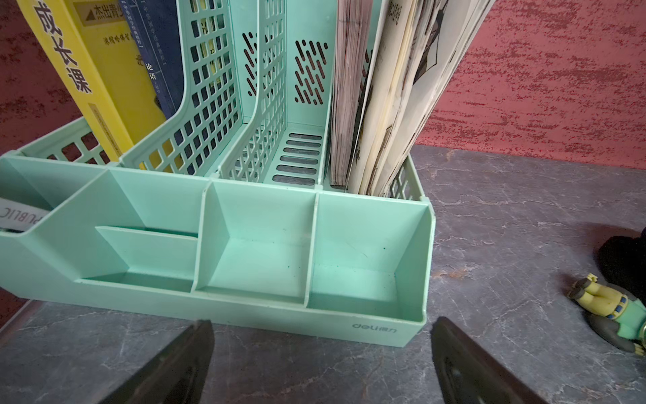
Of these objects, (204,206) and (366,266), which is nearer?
(204,206)

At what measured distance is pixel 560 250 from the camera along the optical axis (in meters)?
0.259

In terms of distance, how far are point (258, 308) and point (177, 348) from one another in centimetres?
8.7

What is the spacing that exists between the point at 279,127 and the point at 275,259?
22.5 centimetres

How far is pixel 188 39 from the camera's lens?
24.5 centimetres

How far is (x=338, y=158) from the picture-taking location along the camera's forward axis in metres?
0.259

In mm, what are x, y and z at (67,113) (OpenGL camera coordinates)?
(-273, 88, -244)

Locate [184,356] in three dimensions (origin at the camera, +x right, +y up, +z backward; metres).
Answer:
(-0.046, -0.050, -0.077)

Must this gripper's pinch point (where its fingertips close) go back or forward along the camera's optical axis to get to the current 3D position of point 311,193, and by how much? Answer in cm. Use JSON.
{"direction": "forward", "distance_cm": 6.8}

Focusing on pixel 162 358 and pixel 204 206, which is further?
pixel 204 206

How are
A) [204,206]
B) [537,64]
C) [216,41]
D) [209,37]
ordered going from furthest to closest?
1. [537,64]
2. [216,41]
3. [209,37]
4. [204,206]

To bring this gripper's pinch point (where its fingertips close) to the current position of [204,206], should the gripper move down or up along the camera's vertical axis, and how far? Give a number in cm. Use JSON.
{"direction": "up", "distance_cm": 4.7}

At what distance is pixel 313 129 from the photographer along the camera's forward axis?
0.404m

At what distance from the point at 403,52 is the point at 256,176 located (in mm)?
195

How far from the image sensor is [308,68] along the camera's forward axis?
13.82 inches

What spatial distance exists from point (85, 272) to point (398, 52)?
0.263 meters

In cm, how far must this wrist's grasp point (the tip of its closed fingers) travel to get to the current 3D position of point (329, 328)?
8.4

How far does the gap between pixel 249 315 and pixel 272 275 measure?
32 mm

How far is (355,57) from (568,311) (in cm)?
29.0

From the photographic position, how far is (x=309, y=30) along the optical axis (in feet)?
1.050

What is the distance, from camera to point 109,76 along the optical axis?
0.650 feet

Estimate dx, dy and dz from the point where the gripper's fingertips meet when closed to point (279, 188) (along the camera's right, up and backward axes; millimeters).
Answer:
(-30, 59, -70)

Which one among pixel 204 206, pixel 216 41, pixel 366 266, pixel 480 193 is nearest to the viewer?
pixel 204 206

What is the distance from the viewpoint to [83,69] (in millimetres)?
189

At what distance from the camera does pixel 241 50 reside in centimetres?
34.3

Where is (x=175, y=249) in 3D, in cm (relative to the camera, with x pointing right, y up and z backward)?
(-11.1, -3.6, -17.4)

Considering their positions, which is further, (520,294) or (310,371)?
(520,294)
